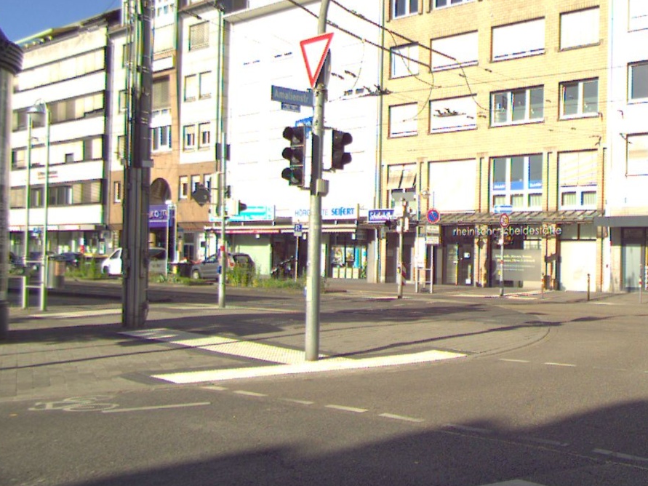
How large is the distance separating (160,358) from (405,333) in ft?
13.4

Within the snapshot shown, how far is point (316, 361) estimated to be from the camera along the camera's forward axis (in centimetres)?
944

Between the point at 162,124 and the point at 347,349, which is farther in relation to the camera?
the point at 162,124

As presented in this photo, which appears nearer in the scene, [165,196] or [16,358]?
[16,358]

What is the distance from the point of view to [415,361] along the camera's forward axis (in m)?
9.39

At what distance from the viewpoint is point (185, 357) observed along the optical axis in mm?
9716

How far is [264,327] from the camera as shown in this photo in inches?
498

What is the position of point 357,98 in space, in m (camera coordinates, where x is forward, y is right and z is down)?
(40.92, 1.97, -7.88)

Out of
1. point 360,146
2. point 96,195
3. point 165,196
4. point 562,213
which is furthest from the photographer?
point 96,195

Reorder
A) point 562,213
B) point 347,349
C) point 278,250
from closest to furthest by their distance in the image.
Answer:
point 347,349 < point 562,213 < point 278,250

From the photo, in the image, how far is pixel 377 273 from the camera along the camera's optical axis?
3960cm

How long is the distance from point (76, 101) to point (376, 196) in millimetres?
32175

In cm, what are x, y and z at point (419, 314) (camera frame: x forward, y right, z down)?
(1496, 202, 146)

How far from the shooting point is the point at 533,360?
29.9 ft

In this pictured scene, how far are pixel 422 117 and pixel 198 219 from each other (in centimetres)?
1929

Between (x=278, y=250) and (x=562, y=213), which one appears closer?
(x=562, y=213)

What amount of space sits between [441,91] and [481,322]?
25.4 metres

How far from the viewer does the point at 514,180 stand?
3386 centimetres

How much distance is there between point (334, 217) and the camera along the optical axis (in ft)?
131

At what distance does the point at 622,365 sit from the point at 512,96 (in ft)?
103

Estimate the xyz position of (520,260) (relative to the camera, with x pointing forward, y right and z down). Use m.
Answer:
(33.82, 9.56, 0.82)

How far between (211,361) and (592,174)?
25.8 m

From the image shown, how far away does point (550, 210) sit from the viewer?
30724mm
